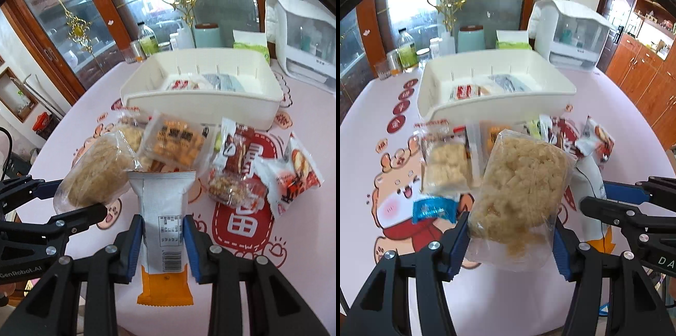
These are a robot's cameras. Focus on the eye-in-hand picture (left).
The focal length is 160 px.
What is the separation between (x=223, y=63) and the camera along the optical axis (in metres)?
0.35

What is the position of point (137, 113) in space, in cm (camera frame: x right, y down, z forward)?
(-6.0, -10.9, 29.8)

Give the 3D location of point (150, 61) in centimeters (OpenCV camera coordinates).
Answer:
(-4.6, -30.6, 37.7)

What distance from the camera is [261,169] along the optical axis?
0.18m

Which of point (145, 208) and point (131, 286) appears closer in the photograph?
point (145, 208)

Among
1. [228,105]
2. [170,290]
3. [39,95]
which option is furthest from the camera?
[39,95]

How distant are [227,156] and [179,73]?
0.34 meters

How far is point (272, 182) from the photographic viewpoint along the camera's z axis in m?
0.17

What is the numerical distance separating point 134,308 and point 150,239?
0.17m

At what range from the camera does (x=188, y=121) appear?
0.30m

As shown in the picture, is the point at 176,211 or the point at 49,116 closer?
the point at 176,211

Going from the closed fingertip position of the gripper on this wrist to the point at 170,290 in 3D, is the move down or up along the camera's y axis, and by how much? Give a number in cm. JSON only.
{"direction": "down", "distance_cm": 4.9}

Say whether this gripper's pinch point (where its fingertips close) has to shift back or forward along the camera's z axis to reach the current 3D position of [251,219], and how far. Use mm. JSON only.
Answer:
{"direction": "forward", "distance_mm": 64}

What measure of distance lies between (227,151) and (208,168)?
0.144 feet

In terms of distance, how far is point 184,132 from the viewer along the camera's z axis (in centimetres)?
23.7

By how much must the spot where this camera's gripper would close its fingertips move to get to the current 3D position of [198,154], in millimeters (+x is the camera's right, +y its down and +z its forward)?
(47, -65, 102)

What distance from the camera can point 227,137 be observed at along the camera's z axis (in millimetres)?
220

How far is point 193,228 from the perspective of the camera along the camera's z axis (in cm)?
9.3

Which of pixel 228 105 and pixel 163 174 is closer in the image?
pixel 163 174

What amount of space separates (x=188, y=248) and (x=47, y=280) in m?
0.08

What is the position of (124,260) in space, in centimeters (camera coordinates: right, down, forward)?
(-2.1, 4.4, 6.5)

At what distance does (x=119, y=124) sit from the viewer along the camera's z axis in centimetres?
28.4

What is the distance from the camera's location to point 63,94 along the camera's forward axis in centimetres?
105.4

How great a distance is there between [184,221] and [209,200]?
0.13 meters

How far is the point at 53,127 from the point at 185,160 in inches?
57.55

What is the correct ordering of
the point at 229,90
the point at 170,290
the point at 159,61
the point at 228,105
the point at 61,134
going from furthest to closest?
the point at 61,134 → the point at 159,61 → the point at 229,90 → the point at 228,105 → the point at 170,290

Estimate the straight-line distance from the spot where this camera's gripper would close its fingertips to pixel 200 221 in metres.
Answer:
0.10
